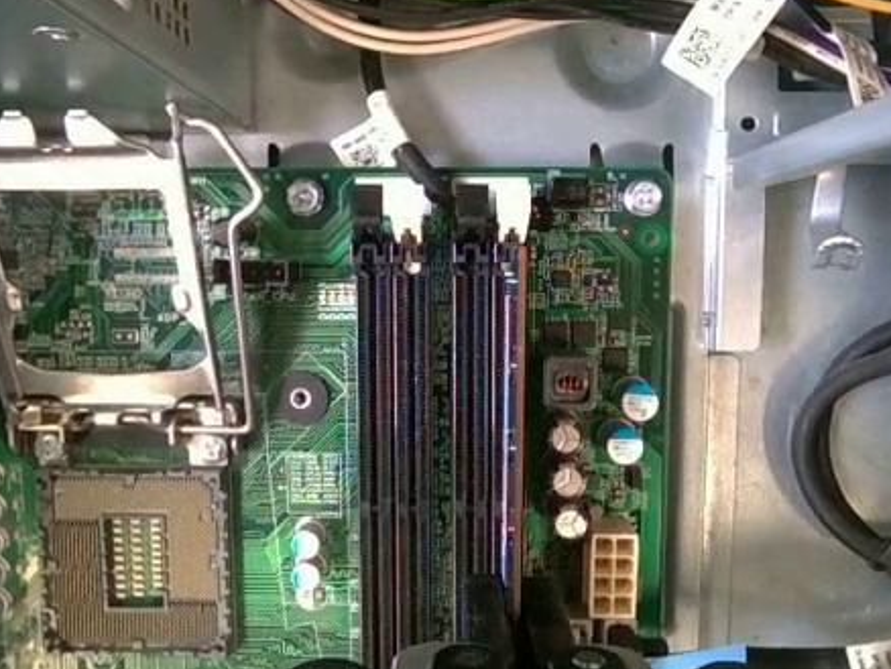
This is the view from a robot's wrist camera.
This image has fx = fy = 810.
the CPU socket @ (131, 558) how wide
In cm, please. 4.1 cm
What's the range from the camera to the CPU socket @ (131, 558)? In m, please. 0.180 m
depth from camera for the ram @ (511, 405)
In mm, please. 159 mm
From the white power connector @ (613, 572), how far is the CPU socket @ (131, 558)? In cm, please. 10.7 cm
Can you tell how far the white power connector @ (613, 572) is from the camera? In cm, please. 16.8 cm
